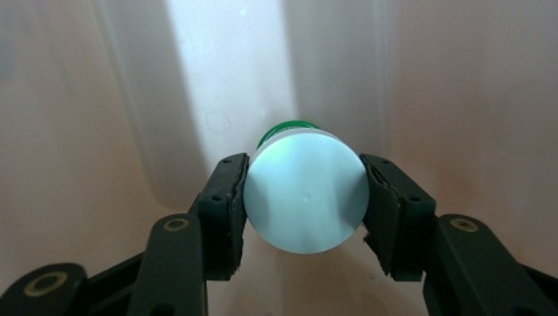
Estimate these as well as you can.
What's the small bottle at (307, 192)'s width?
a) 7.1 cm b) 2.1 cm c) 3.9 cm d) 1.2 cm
c

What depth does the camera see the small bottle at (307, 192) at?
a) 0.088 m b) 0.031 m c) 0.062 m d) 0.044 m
a

